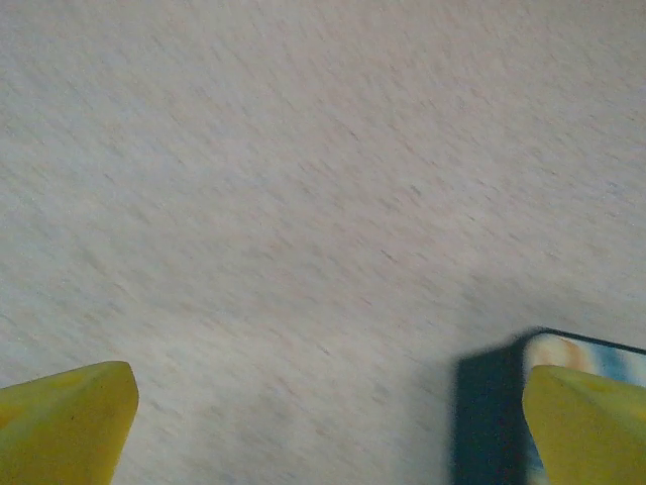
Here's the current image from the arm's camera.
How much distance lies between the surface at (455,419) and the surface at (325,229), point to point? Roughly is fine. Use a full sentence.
The vector from the surface at (455,419) to the surface at (325,229) has a length of 14 cm.
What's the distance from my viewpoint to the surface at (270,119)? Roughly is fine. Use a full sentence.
In camera coordinates, the surface at (270,119) has a depth of 29 cm.
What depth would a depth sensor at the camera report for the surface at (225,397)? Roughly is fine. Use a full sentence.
The distance between the lens and the surface at (225,397) is 22 cm.
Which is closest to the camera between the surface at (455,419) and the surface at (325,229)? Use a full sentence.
Comparing the surface at (455,419) and the surface at (325,229), the smaller distance from the camera belongs to the surface at (455,419).
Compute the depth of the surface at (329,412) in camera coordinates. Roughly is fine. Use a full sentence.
The camera sees the surface at (329,412) at a depth of 22 cm.
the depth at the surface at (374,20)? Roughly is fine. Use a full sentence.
The depth of the surface at (374,20) is 36 cm.
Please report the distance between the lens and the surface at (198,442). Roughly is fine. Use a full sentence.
Looking through the camera, the surface at (198,442) is about 21 cm away.
